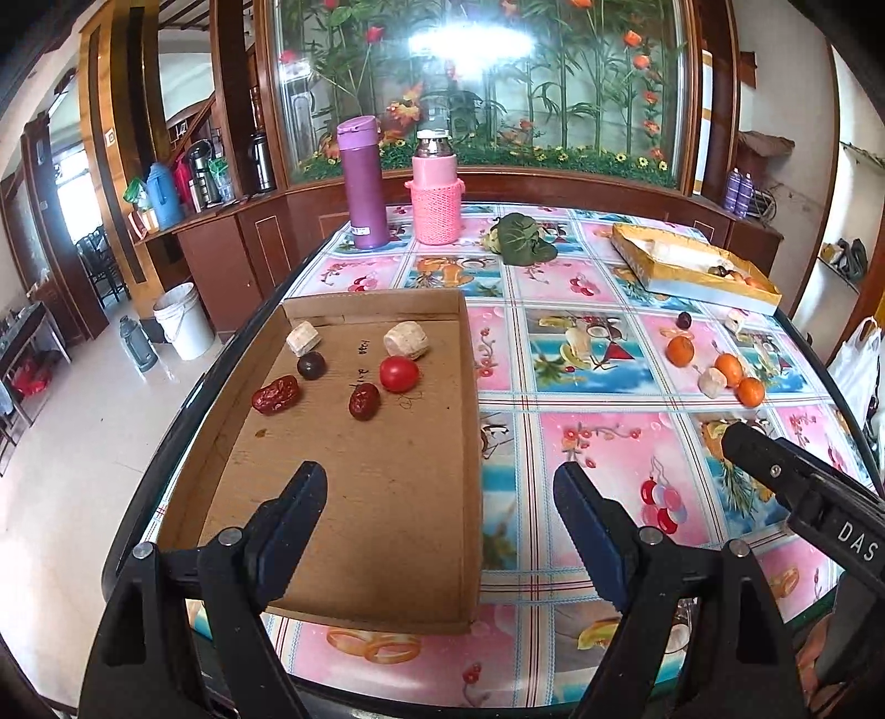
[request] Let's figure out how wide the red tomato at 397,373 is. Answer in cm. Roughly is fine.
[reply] about 3 cm
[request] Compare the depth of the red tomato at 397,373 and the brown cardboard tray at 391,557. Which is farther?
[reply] the red tomato
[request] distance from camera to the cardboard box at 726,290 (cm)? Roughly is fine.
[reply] about 36 cm
